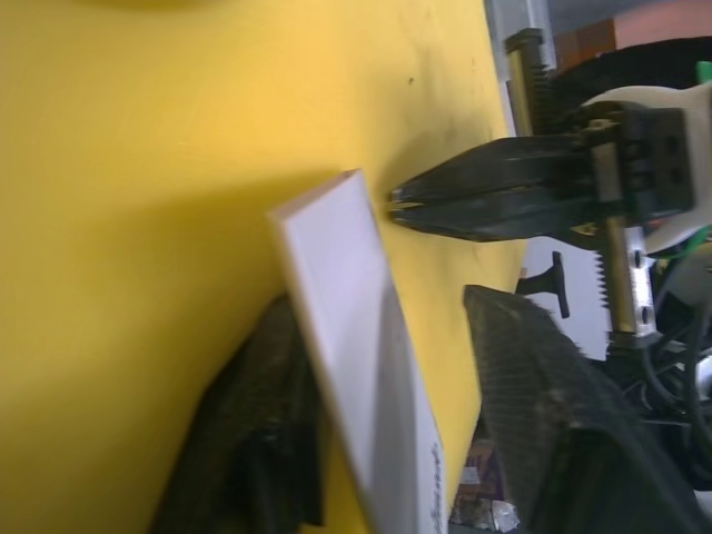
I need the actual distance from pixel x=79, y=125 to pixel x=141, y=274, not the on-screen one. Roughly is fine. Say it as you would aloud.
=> Two centimetres
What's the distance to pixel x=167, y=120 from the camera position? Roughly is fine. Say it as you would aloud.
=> Seven centimetres
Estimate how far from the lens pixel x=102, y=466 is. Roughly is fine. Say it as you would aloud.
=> Six centimetres
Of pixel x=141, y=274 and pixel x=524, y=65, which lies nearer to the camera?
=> Pixel x=141, y=274
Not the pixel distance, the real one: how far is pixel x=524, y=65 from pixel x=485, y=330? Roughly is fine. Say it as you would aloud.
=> Twelve centimetres
